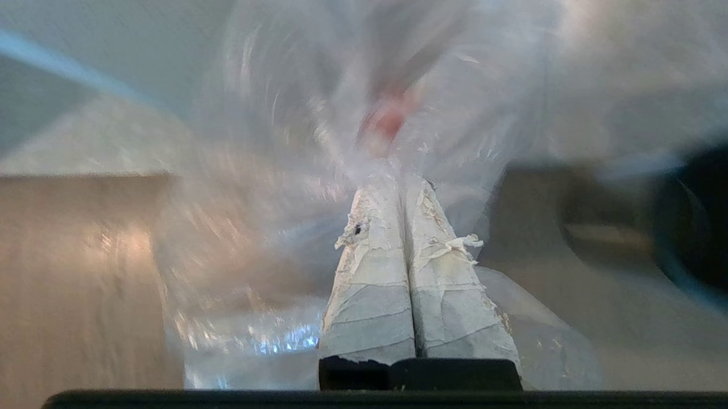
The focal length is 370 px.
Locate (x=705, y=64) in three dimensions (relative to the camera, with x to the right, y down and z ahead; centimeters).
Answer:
(64.5, -26.9, 68.5)

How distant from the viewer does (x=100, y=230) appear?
1.015m

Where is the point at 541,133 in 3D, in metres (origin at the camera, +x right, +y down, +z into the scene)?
(0.364, -0.149, 0.748)

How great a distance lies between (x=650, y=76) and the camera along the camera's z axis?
0.706 meters

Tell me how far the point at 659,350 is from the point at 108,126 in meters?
1.420

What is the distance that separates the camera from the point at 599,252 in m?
0.705

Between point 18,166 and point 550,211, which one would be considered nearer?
point 550,211

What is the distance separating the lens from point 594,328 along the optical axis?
0.701 metres

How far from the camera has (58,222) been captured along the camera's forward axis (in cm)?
105.4

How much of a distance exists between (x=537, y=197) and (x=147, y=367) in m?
1.041

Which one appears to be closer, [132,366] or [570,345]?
[570,345]

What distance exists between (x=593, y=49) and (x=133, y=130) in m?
1.149

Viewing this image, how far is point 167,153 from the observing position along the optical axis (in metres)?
0.981

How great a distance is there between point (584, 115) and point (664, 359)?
48.6cm

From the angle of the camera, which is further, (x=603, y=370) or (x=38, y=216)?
(x=38, y=216)

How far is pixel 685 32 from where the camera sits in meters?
0.697

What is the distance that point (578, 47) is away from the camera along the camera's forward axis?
29.23 inches

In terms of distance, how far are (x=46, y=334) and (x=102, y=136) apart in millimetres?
592

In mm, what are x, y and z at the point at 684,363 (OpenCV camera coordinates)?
(585, 287, 662)

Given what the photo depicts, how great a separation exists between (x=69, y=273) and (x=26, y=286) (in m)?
0.165

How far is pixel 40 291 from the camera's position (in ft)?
3.468
